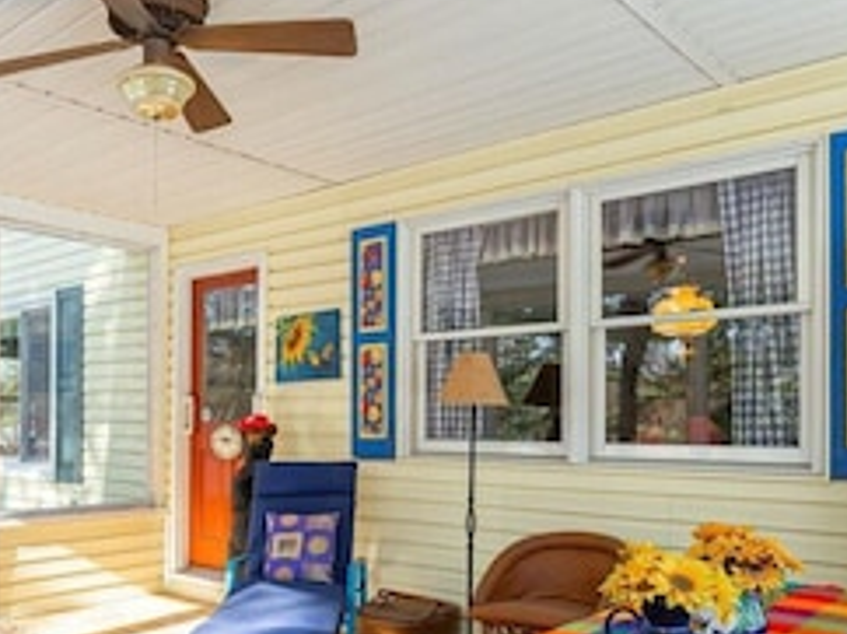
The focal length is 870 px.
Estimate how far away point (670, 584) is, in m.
1.779
